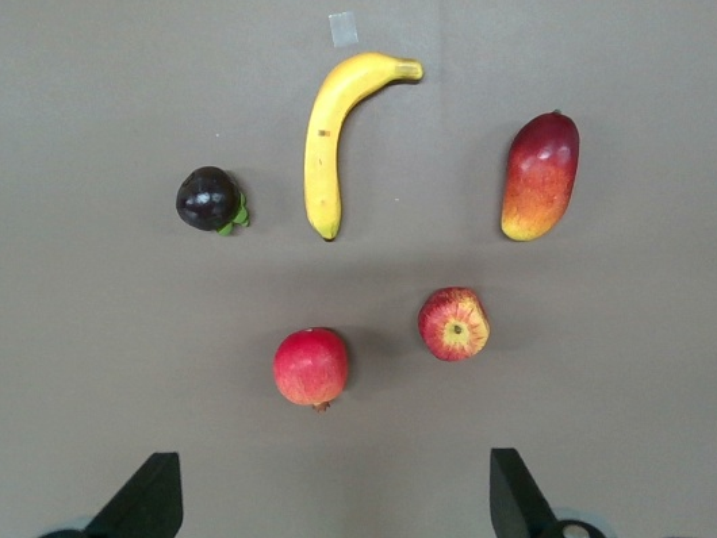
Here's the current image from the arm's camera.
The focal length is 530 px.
Approach-axis distance from fingertips to the dark purple fruit at column 210, row 198, please. Give it in mm. No need to be exact. Just the number.
338
Robot, how far forward along the gripper's pointing direction is the banana at column 363, row 75 from your fingertips? Give it in mm. No need to be exact. Just the number.
334
Move the jaws to point at the dark purple fruit at column 210, row 198: how far each way? Give it in mm. No need to be exact. Just the number. Count left and down as positive.
(143, -95)
How deep is the apple at column 453, row 322 relative to the fingertips, in the gripper's pointing direction? Give it in mm. No need to be exact. Just the number.
333
Must the jaws be moved left so they line up with the apple at column 453, row 322?
no
how far should the hand go to the side and up or down to be in front of the banana at column 363, row 75
Give it in mm. No need to be exact. Just the number. Count left and down as positive.
(-1, -207)
